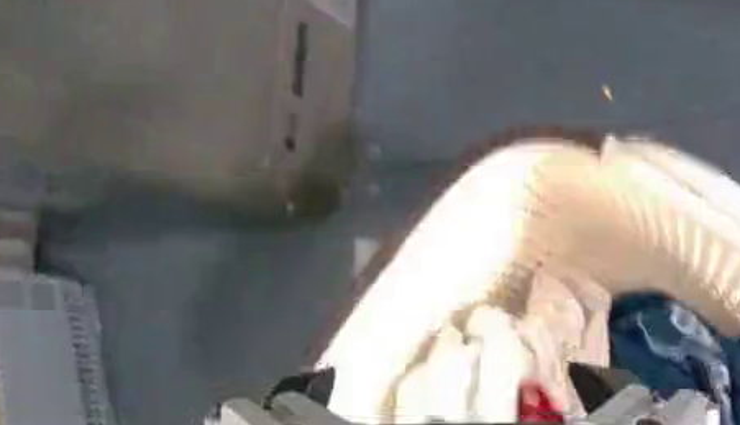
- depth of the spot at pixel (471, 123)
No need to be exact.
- About 0.41 m.
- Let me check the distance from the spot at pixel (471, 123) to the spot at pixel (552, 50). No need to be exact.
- About 0.08 m.
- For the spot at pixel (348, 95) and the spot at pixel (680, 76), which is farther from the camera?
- The spot at pixel (348, 95).
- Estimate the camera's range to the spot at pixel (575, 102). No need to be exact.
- About 0.36 m.
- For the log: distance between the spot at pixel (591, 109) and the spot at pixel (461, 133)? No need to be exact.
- About 0.10 m.
